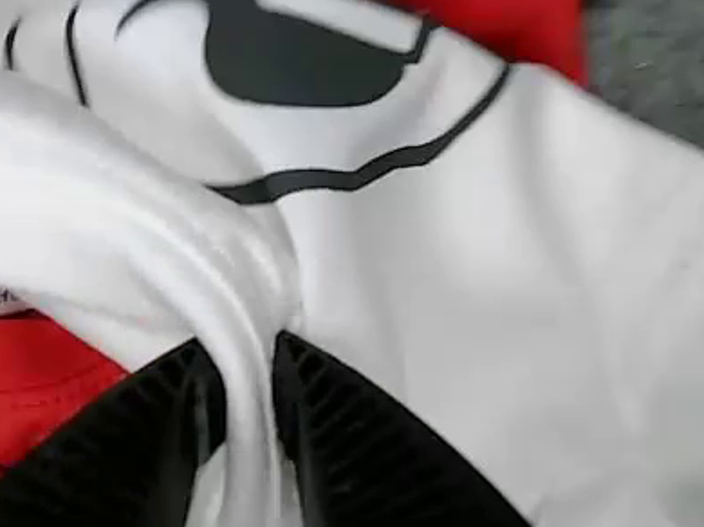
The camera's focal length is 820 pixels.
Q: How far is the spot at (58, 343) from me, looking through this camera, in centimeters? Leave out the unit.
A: 17.4
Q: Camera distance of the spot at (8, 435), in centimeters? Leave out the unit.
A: 17.0
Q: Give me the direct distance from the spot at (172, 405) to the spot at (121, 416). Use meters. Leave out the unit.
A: 0.007
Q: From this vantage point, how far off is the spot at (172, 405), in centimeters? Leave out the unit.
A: 11.2
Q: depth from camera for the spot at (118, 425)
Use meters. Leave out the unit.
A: 0.106
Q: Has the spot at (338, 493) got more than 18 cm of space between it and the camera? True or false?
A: False.
